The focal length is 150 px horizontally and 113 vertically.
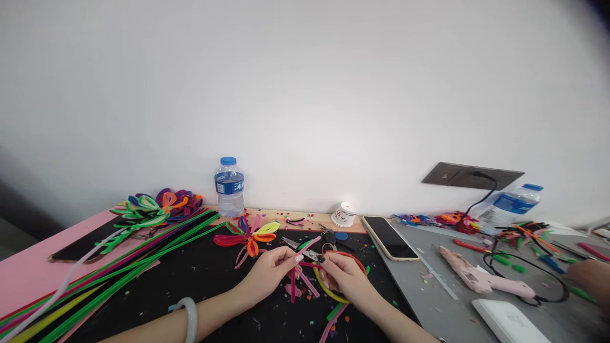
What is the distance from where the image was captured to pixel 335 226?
0.44 m

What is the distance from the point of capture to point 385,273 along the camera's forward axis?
13.21 inches

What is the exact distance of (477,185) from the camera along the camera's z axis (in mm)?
441

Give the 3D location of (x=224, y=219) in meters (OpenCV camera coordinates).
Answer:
(-0.221, 0.174, 0.416)

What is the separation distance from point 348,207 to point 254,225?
26.9cm

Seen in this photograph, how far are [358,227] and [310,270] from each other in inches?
8.50

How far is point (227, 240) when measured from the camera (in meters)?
0.34

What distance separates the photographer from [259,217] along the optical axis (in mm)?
392

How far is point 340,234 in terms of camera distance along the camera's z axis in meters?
0.40

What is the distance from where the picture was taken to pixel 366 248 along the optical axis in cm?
38.6

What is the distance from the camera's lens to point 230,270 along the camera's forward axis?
0.29 m

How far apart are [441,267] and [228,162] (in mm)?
585

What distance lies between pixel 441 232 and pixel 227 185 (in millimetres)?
647

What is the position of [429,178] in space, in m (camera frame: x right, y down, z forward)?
(0.346, 0.026, 0.417)

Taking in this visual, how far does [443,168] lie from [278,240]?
48.8 cm

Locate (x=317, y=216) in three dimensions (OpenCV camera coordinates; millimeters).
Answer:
(39, 189, 476)

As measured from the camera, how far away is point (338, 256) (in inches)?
11.00

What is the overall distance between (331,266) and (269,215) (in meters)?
0.25
